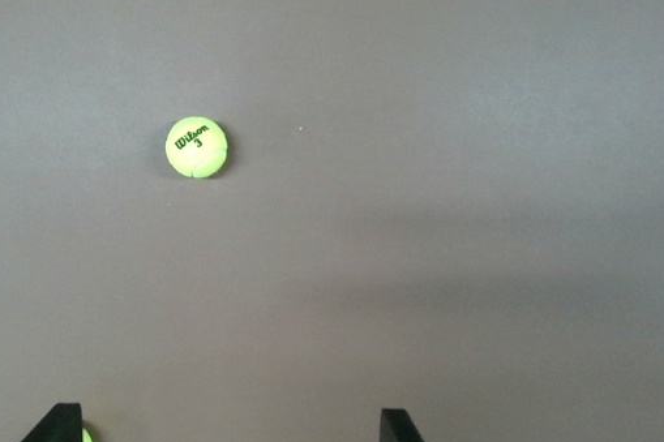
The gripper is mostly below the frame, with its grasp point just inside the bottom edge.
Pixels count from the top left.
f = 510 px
Operator: Break down the path from the hand to the ball into its three gripper-frame parts. Use centimeters. A rough figure will do. Reply in plain English.
Robot: Head 6 centimeters to the left, 13 centimeters up and 40 centimeters forward.
